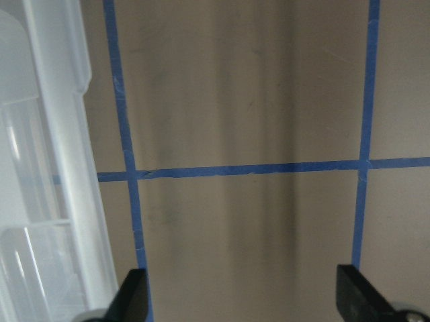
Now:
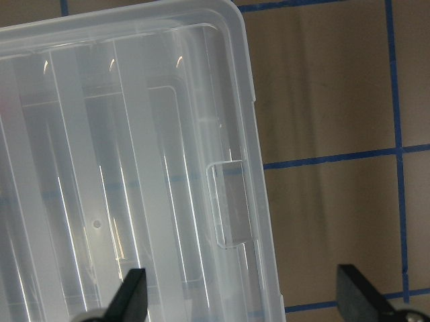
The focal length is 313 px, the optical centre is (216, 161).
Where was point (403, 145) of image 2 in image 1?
[371, 158]
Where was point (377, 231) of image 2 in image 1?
[317, 273]
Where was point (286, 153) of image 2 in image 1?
[190, 156]
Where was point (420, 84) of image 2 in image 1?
[412, 63]
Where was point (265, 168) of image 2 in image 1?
[155, 177]
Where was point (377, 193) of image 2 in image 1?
[322, 223]
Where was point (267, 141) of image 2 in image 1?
[160, 135]
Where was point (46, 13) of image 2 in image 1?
out of view
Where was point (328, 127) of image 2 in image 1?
[257, 120]
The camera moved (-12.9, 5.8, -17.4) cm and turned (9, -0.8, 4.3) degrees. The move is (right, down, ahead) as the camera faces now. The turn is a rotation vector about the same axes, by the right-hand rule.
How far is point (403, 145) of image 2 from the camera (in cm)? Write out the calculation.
Same point in image 1: (371, 158)
Lens distortion: small
Without the rotation = (371, 158) rotated by (-9, 0.8, -4.3) degrees = (379, 196)
Parallax in y = 196 - 145 = 51 px
Pixels from centre = 196 - 161 = 35 px
Depth = (focal length × move down - pixels from centre × move ahead) / parallax = (313 × 5.8 - 35 × (-17.4)) / 51 = (1815.4 - (-609)) / 51 = 2424.4 / 51 = 47.5 cm
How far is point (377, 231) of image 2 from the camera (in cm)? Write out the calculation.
Same point in image 1: (317, 273)
Lens distortion: small
Without the rotation = (317, 273) rotated by (-9, 0.8, -4.3) degrees = (340, 324)
Parallax in y = 324 - 231 = 93 px
Pixels from centre = 324 - 161 = 163 px
Depth = (focal length × move down - pixels from centre × move ahead) / parallax = (313 × 5.8 - 163 × (-17.4)) / 93 = (1815.4 - (-2836.2)) / 93 = 4651.6 / 93 = 50.0 cm
